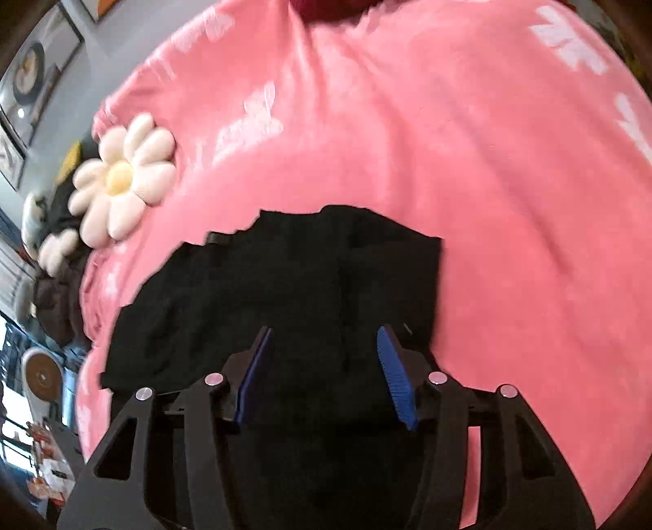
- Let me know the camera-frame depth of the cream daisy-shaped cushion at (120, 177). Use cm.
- 59.6 centimeters
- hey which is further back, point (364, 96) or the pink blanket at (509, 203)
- Point (364, 96)
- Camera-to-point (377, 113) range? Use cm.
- 33.1 centimeters
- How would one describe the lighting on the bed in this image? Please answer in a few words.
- Bright enough to see clearly
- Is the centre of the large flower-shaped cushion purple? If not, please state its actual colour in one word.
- Yellow
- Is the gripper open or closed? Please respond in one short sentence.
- The gripper is open.
